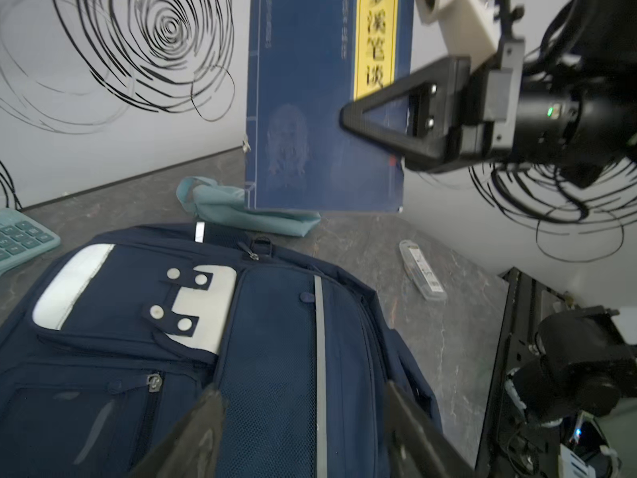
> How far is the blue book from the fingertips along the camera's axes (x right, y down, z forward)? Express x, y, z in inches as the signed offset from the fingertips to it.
(0.8, -7.6, 4.5)
